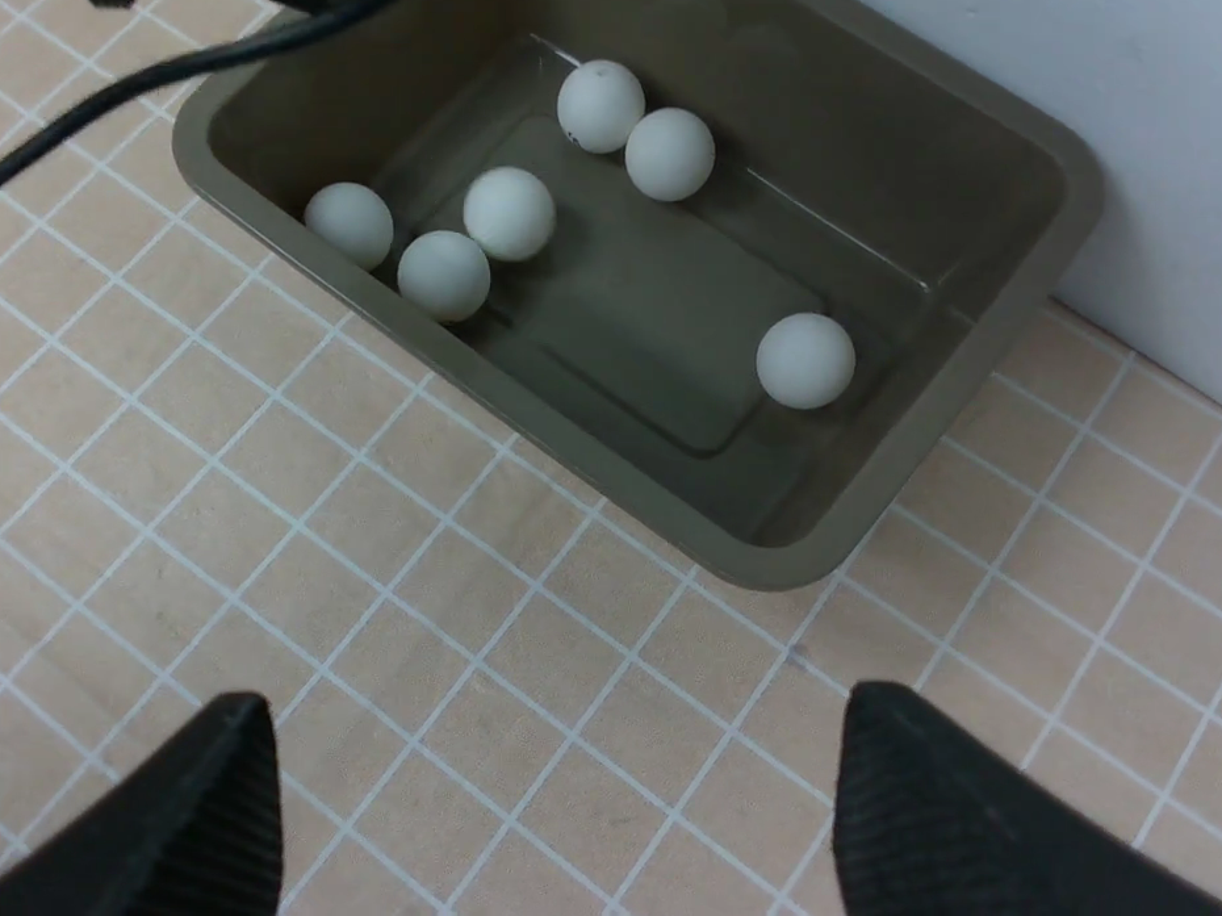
If the white table tennis ball near column 807, row 359 should be pushed toward the plain ball near column 346, row 217, do the fingers go on its right or left side in the camera image? right
Suppose the plain ball near column 346, row 217 and the white table tennis ball near column 807, row 359 swapped spots. In the image, which side of the white table tennis ball near column 807, row 359 would the plain ball near column 346, row 217 then be on: left or right? right
Discarding the one that sits higher in the picture, which of the white table tennis ball near column 807, row 359 or the plain ball near column 346, row 217 is kept? the white table tennis ball
If y increases upward from the bottom of the image, is the y of the white table tennis ball near column 807, row 359 minus the y of the plain ball near column 346, row 217 negative or positive? negative
